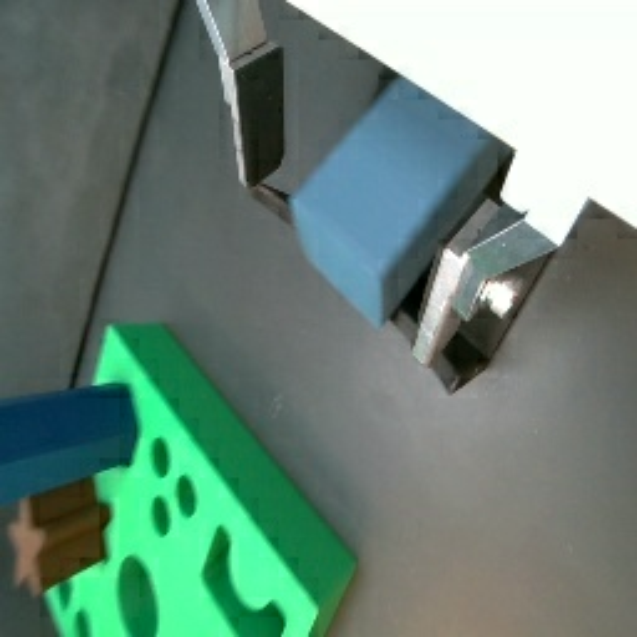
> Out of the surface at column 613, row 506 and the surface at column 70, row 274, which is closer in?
surface at column 613, row 506
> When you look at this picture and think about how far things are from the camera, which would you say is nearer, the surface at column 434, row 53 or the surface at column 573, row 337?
surface at column 434, row 53
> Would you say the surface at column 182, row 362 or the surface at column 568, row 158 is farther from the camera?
surface at column 182, row 362
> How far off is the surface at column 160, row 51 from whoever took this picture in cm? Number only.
33.9
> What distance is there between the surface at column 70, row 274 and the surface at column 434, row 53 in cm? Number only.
41.8
